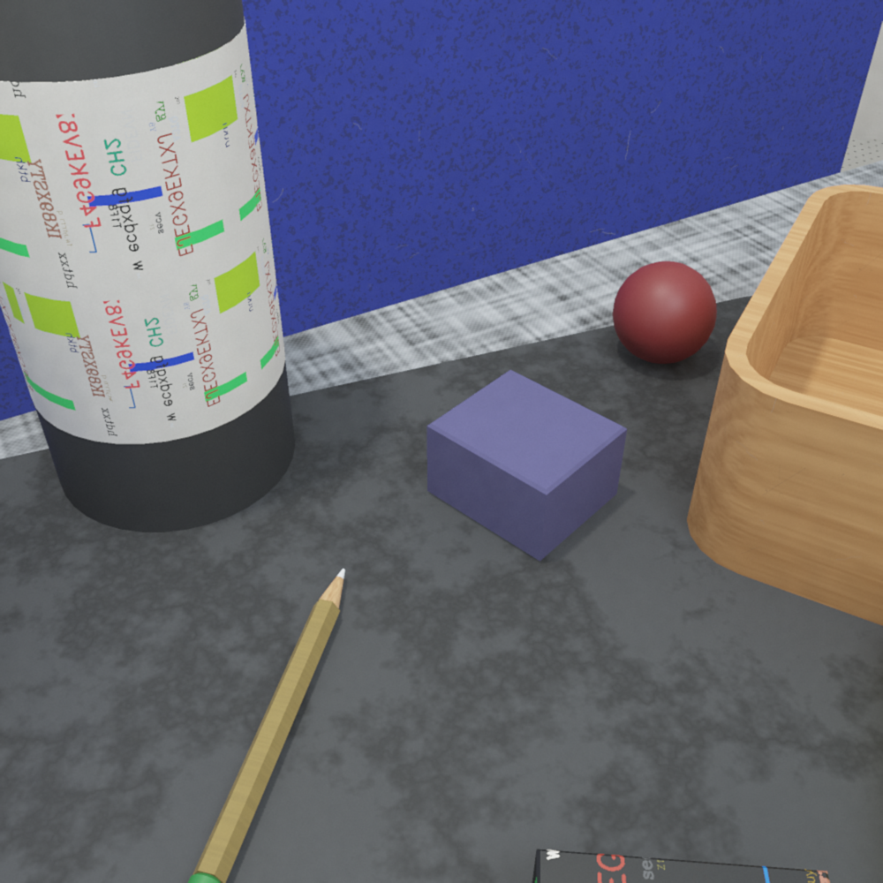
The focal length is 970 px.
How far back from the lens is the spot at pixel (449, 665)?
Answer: About 29.3cm.
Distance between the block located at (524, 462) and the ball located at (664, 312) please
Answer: Around 11.1cm, point to point.
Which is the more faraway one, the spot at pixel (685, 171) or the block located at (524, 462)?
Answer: The farther one is the spot at pixel (685, 171).
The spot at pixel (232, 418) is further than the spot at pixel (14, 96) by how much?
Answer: By about 8.0cm.
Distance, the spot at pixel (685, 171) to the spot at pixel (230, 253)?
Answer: Somewhere around 77.2cm.
